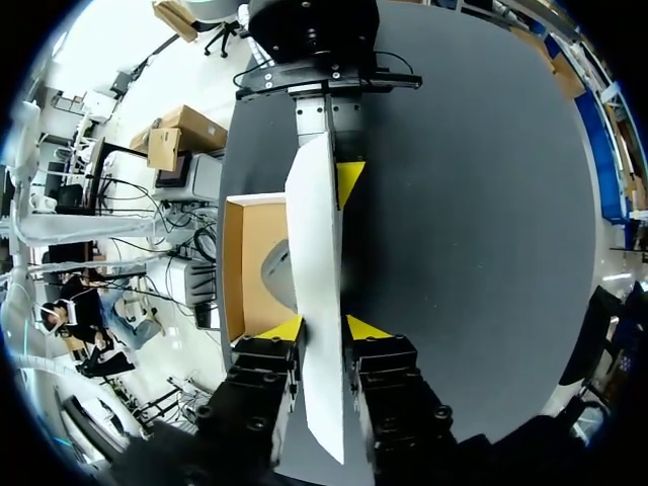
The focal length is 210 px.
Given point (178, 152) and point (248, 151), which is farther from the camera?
point (178, 152)

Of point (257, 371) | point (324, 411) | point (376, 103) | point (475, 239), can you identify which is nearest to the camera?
point (257, 371)

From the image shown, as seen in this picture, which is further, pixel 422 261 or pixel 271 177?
pixel 271 177

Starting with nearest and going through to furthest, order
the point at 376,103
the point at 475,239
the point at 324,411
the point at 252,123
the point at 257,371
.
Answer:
the point at 257,371 < the point at 324,411 < the point at 475,239 < the point at 376,103 < the point at 252,123

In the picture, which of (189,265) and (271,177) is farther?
(189,265)

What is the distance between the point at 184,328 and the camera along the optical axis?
1.30m

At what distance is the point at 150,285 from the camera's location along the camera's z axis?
95.3 cm

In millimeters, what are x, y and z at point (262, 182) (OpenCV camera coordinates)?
(-87, -83, 274)

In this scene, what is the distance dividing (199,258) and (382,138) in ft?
3.81

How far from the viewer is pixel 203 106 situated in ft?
4.05

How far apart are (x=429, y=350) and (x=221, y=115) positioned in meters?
1.67

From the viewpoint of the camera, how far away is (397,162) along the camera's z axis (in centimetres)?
23.5

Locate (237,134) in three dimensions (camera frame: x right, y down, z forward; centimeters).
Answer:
(-14.0, -17.2, 28.4)

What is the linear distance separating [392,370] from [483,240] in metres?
0.23

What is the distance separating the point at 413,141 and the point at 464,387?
0.36m

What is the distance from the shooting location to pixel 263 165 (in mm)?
273

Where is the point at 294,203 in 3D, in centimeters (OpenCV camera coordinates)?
(-1.7, -2.1, 10.8)

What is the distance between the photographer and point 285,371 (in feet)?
0.24

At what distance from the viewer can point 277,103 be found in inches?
10.56

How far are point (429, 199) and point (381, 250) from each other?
85 mm

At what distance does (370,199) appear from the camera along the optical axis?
0.799 ft

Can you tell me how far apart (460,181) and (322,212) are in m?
0.21

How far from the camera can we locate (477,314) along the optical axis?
0.21 meters
